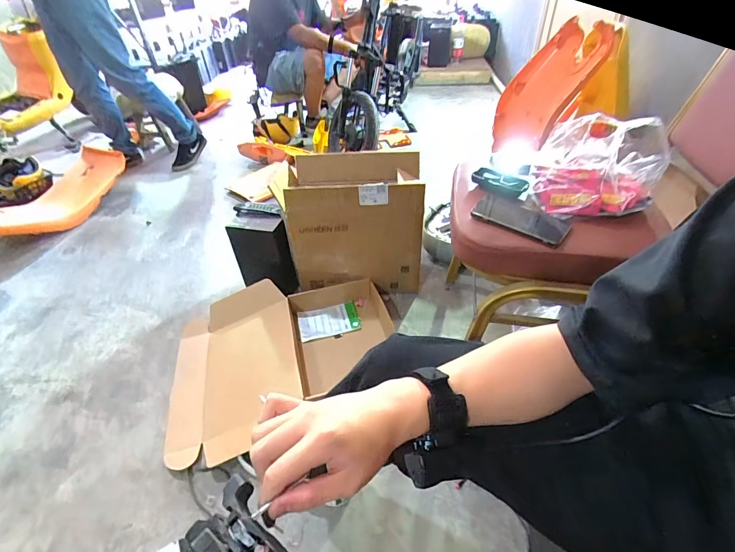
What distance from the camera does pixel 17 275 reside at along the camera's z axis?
1.42 metres

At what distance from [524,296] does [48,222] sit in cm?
193.4

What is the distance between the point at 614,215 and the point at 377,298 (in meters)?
0.71

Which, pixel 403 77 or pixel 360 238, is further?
pixel 403 77

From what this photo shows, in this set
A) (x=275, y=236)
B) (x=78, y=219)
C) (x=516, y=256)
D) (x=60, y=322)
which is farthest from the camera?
(x=78, y=219)

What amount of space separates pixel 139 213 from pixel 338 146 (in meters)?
1.06

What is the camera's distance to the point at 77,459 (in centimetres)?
87.3

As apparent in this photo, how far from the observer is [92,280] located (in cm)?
139.5

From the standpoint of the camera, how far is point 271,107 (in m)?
2.55

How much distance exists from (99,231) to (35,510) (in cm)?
123.4

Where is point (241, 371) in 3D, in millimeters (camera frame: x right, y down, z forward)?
(-343, 259, 1013)

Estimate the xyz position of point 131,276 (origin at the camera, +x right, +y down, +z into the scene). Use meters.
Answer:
(-0.891, 0.003, 1.410)

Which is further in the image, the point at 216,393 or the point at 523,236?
the point at 216,393

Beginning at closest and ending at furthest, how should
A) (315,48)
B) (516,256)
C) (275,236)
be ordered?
1. (516,256)
2. (275,236)
3. (315,48)

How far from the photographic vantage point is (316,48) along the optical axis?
6.240 ft

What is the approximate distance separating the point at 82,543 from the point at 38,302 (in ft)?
3.02

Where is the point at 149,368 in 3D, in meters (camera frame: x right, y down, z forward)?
(-0.636, 0.268, 1.088)

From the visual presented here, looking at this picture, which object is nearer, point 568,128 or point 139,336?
point 568,128

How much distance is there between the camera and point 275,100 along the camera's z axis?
2.49 metres

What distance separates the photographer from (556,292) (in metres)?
0.66

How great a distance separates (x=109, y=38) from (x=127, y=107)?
61.3 cm

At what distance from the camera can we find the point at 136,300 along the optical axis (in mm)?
1305

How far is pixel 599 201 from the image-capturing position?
2.153 ft
